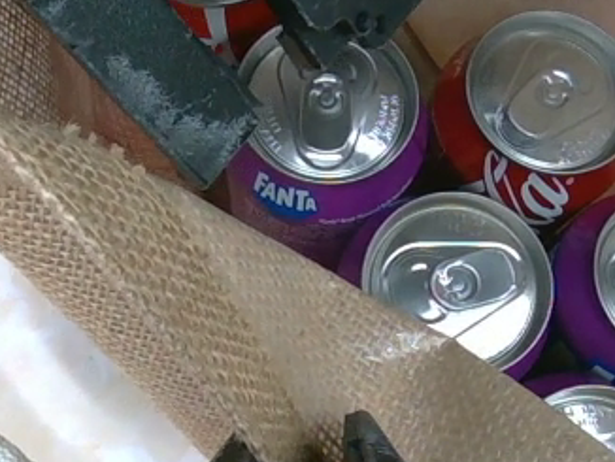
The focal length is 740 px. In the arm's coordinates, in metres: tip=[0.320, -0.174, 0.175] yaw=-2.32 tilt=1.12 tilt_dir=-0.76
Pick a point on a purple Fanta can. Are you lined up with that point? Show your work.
Purple Fanta can: at (327, 129)
Where the gripper would land if lowered straight down: (312, 431)
Offset right in the picture ≈ 0.005 m
Offset up in the picture ≈ 0.093 m
Picture right, in the arm's axes = (cos(yaw), sin(yaw)) = (cos(-2.32), sin(-2.32)) = (-0.681, -0.732)
Picture up, in the arm's axes = (-sin(yaw), cos(yaw)) = (0.732, -0.681)
Move = offset right * picture right + offset up * picture up = 0.005 * (-0.681, -0.732) + 0.093 * (0.732, -0.681) = (0.065, -0.067) m
Target = tip + move = (0.320, -0.174) + (0.065, -0.067) = (0.385, -0.241) m
Length of the move = sqrt(0.065^2 + (-0.067)^2) = 0.093 m
Lined up (within 0.02 m)? 0.093 >= 0.02, so no
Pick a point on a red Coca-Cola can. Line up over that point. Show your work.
Red Coca-Cola can: at (538, 119)
Where the gripper would land if lowered straight down: (312, 431)
Offset right in the picture ≈ 0.067 m
Offset up in the picture ≈ 0.098 m
Picture right, in the arm's axes = (cos(yaw), sin(yaw)) = (cos(-2.32), sin(-2.32)) = (-0.681, -0.732)
Picture up, in the arm's axes = (-sin(yaw), cos(yaw)) = (0.732, -0.681)
Move = offset right * picture right + offset up * picture up = 0.067 * (-0.681, -0.732) + 0.098 * (0.732, -0.681) = (0.026, -0.116) m
Target = tip + move = (0.320, -0.174) + (0.026, -0.116) = (0.346, -0.290) m
Length of the move = sqrt(0.026^2 + (-0.116)^2) = 0.119 m
Lined up to begin with (within 0.02 m)? 0.119 >= 0.02, so no
